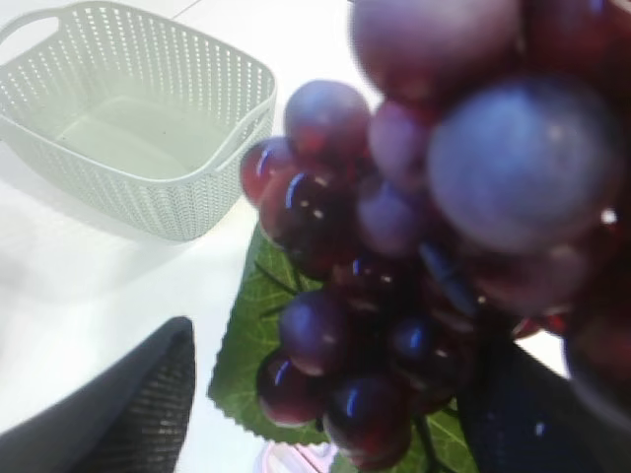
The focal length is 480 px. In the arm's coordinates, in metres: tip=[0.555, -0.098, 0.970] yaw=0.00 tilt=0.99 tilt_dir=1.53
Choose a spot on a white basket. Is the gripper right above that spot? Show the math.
White basket: at (132, 108)
Spot straight below the gripper: (325, 348)
Error right in the image ≈ -0.168 m
Error up in the image ≈ 0.314 m
Image right, in the arm's axes = (cos(yaw), sin(yaw)) = (cos(0.00), sin(0.00)) = (1.000, 0.000)
Image up, in the arm's axes = (-sin(yaw), cos(yaw)) = (0.000, 1.000)
Move = error right × image right + error up × image up = -0.168 × (1.000, 0.000) + 0.314 × (0.000, 1.000) = (-0.168, 0.314) m
Goal = tip + move = (0.555, -0.098) + (-0.168, 0.314) = (0.387, 0.216) m
Distance to move = √((-0.168)² + 0.314²) = 0.356 m
Lined up (within 0.02 m)? 0.356 ≥ 0.02, so no
